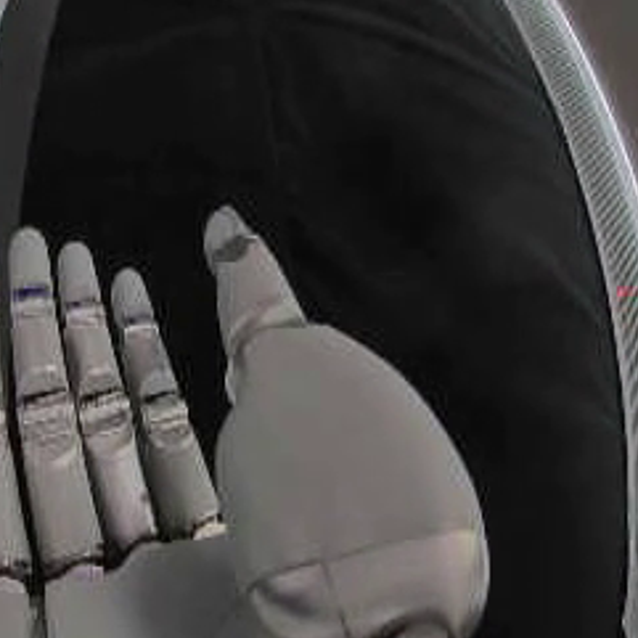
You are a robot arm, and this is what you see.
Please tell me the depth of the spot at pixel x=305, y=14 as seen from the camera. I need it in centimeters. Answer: 92.3 cm.
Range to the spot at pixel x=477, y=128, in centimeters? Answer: Its depth is about 105.9 cm.
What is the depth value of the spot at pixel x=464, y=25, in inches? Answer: About 49.2 in.
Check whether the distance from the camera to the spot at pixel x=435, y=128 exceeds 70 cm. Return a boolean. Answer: true
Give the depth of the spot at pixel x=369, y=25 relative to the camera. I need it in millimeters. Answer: About 1009 mm.
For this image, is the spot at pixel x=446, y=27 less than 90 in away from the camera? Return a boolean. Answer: true
